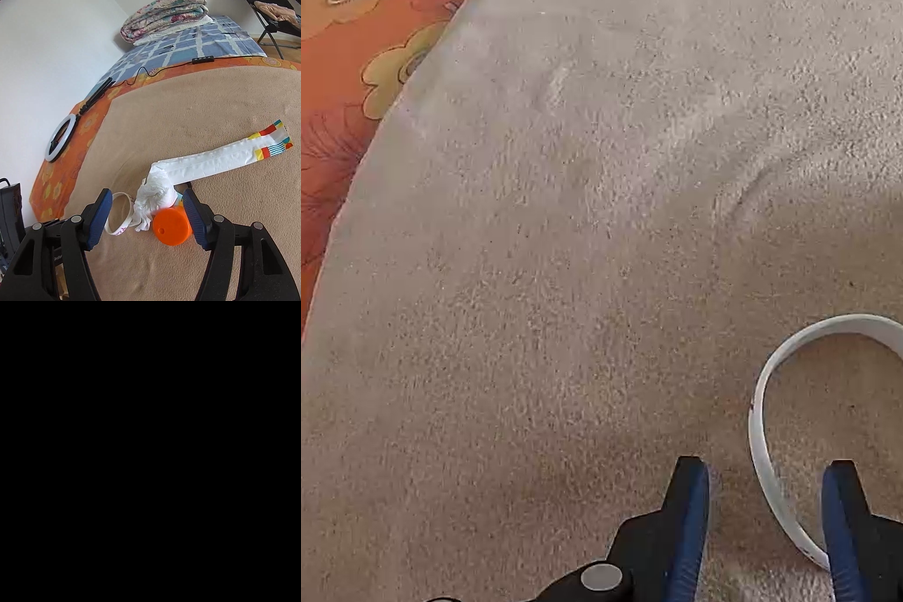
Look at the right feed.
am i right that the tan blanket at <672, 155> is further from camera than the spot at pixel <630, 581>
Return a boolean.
true
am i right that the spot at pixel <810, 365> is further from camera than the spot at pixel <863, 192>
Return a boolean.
false
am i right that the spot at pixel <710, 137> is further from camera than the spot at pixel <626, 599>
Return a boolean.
true
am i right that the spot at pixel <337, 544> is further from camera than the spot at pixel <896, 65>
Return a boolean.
false
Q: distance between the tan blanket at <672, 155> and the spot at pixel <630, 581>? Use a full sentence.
From the tan blanket at <672, 155> to the spot at pixel <630, 581> it is 0.135 m.
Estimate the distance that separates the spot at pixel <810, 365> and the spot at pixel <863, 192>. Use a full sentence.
A straight line from the spot at pixel <810, 365> to the spot at pixel <863, 192> would be 0.068 m long.
